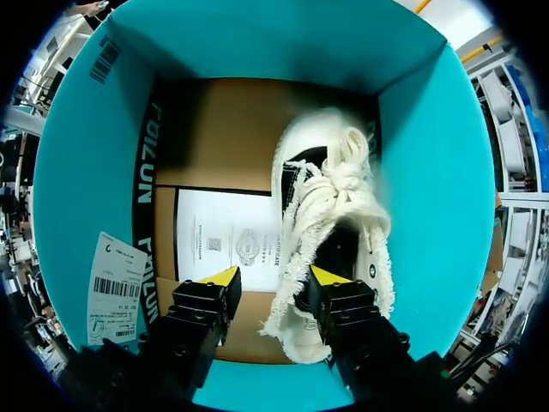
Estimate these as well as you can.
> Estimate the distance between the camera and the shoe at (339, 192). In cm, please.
10.8 centimeters
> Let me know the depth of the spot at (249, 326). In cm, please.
19.0 centimeters
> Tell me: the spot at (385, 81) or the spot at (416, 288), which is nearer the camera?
The spot at (416, 288)
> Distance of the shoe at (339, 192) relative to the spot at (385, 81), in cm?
15.9 centimeters
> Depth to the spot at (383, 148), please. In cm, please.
16.9 centimeters
